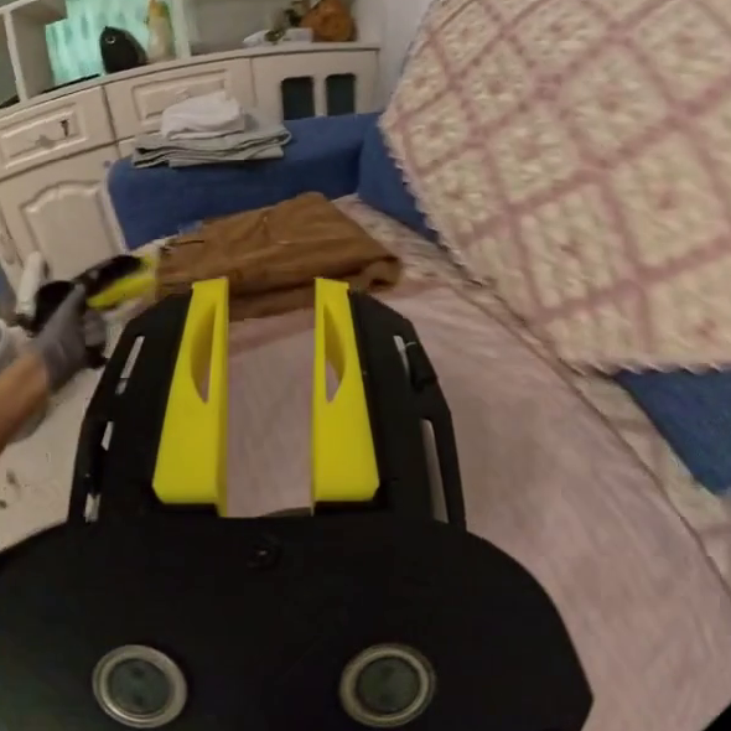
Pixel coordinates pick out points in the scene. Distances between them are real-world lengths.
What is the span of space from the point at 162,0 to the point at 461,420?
1.638 meters

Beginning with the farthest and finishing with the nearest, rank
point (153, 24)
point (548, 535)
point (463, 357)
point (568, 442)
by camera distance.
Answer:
1. point (153, 24)
2. point (463, 357)
3. point (568, 442)
4. point (548, 535)

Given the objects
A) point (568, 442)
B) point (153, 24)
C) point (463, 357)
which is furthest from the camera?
point (153, 24)

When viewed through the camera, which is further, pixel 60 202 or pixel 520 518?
pixel 60 202

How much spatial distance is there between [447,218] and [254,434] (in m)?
0.496

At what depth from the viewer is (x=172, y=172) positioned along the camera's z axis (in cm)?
65.6

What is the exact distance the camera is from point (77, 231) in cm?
91.0

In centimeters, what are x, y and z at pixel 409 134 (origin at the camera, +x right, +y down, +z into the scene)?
(11.8, -48.9, 65.0)

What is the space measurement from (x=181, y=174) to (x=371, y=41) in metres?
1.017

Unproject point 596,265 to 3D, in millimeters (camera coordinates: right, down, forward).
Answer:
(321, -115, 415)

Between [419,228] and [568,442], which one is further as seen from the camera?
[419,228]

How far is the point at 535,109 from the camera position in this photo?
438 mm

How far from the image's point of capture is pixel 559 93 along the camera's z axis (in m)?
0.399

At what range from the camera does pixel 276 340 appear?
525mm

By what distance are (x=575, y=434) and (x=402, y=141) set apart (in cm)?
65.3

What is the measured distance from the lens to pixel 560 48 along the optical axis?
372 mm

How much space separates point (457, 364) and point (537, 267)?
19.1cm

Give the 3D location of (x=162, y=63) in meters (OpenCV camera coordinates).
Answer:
(-0.611, -0.945, 0.690)

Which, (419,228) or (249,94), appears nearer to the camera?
(419,228)

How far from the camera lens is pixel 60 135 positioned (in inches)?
25.76

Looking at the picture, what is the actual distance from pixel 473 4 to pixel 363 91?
74.4 cm

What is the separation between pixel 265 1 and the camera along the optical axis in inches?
41.60

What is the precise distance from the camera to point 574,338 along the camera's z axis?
46.8 cm
